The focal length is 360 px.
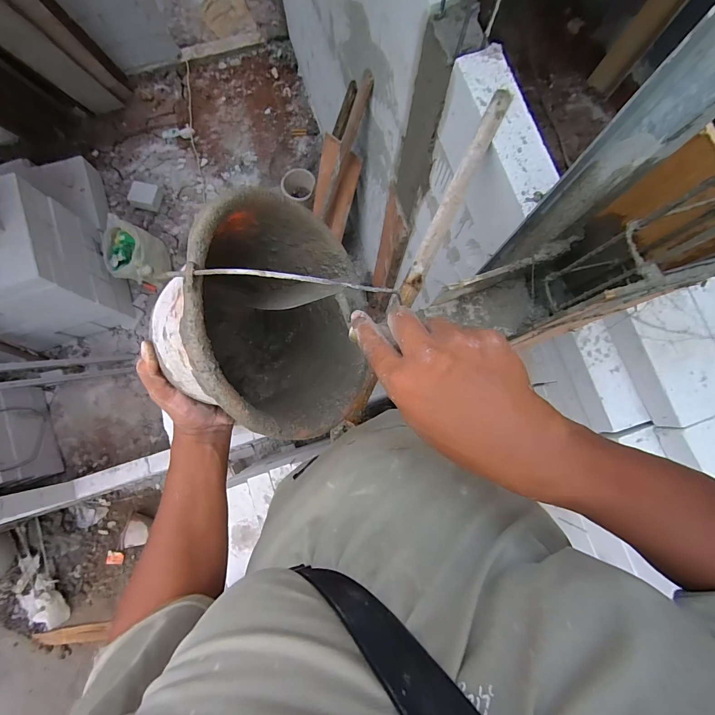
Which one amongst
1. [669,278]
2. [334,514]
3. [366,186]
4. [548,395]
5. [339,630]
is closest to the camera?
[339,630]

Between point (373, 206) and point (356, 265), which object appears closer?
point (373, 206)

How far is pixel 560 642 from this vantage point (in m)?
0.186

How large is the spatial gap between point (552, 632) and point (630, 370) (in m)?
1.121

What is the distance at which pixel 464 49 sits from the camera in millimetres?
780

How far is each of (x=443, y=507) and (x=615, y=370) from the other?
1.047m

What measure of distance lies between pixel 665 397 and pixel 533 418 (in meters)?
1.056

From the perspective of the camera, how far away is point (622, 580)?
0.742 ft

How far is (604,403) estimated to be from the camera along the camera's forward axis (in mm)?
1065

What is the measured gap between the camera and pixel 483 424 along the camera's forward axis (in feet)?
0.789

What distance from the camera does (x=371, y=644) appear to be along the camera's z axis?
7.45 inches

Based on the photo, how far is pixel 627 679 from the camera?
0.174m

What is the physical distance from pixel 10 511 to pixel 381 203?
2.157 meters

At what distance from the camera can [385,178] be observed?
1.504 meters

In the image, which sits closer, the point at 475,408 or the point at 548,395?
the point at 475,408

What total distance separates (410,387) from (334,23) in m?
1.916

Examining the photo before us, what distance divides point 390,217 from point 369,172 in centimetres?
29.3

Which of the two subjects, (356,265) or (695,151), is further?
(356,265)

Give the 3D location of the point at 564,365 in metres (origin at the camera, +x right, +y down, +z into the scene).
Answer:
(0.674, 0.026, 1.158)

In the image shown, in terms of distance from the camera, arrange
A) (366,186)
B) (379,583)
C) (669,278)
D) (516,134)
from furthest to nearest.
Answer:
(366,186), (516,134), (669,278), (379,583)

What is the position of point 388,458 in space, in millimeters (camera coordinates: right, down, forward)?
(33, 109, 382)

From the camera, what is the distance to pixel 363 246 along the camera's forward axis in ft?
7.820

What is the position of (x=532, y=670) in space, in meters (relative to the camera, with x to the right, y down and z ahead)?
(0.086, 0.154, 0.175)
